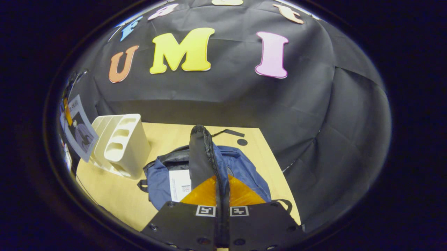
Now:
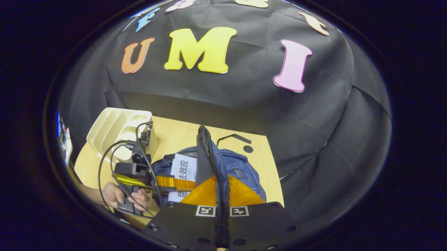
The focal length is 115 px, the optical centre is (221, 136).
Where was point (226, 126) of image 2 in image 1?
[216, 122]
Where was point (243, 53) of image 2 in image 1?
[223, 49]
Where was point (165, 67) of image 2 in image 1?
[151, 71]
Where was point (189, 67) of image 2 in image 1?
[173, 68]
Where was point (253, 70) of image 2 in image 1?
[234, 64]
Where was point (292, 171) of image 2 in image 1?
[293, 162]
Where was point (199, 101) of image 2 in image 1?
[187, 101]
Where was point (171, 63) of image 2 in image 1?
[156, 67]
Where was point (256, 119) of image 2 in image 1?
[246, 111]
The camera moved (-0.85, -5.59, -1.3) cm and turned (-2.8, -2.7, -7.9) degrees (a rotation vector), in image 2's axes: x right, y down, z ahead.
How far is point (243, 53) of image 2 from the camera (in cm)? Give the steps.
Same point in image 1: (223, 49)
Lens distortion: too large to triangulate
Estimated depth ~ 38.3 cm
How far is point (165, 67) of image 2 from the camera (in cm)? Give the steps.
Same point in image 1: (151, 71)
Lens distortion: too large to triangulate
Estimated depth ~ 47.9 cm
